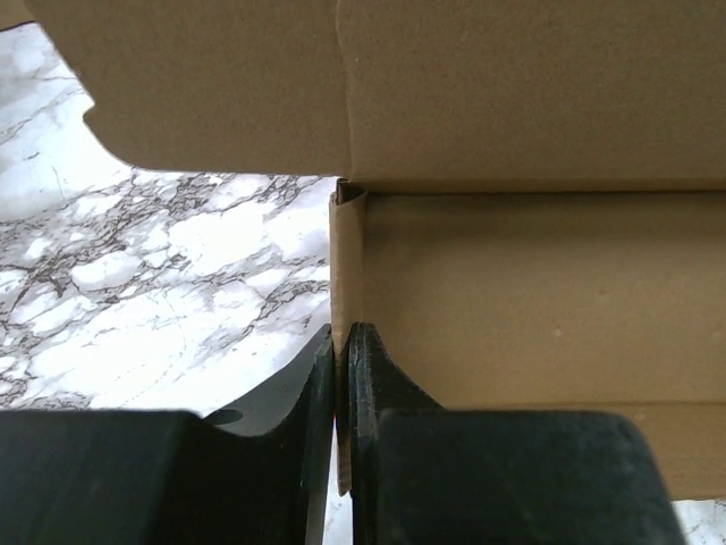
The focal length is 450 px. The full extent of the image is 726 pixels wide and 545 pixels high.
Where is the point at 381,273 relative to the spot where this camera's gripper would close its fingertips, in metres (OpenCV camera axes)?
(0.013, -0.021, 0.031)

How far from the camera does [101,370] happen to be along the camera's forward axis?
0.23m

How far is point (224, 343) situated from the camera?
0.24 meters

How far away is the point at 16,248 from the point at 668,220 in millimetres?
347

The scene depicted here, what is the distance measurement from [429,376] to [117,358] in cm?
16.8

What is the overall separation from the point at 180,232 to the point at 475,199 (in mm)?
178

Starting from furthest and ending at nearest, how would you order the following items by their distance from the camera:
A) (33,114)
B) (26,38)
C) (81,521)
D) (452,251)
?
(26,38), (33,114), (452,251), (81,521)

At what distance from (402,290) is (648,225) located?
10.6cm

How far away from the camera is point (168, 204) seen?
0.27 m

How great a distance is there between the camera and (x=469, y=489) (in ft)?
0.10

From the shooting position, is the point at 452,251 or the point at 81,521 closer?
the point at 81,521

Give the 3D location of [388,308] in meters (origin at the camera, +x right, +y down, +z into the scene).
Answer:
(0.009, 0.012, 0.181)

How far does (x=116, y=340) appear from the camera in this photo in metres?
0.24

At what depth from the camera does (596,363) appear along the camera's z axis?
0.19 meters

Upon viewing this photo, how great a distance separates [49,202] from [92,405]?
0.14 m

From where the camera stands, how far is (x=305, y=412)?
0.08m

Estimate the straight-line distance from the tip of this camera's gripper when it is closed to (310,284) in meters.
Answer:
0.10

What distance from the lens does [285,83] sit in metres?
0.08

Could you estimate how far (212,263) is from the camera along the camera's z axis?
0.26 m

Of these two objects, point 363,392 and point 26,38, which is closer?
point 363,392

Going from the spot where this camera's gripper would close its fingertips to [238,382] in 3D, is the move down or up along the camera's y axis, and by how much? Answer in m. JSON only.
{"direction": "down", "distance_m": 0.035}

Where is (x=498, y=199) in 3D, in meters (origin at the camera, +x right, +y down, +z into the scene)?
(0.053, -0.032, 0.180)

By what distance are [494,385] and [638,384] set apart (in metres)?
0.06

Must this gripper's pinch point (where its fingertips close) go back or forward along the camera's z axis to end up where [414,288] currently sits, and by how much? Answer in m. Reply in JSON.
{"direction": "forward", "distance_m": 0.032}

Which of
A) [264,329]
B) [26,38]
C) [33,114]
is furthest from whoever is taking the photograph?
[26,38]

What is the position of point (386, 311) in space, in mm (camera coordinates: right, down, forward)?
(8, 13, 181)
